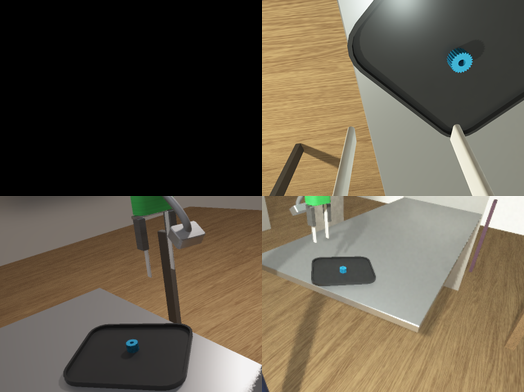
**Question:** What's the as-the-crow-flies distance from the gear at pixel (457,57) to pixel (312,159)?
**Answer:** They're about 167.8 centimetres apart.

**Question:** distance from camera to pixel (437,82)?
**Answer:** Roughly 27.7 centimetres from the viewpoint.

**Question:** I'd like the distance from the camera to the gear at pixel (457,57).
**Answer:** 23.6 centimetres from the camera.

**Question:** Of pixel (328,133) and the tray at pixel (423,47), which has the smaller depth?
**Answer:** The tray at pixel (423,47), it seems.

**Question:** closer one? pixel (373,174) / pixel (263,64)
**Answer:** Pixel (263,64), by the look of it.

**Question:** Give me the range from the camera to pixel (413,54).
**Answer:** 25.1 centimetres, roughly.

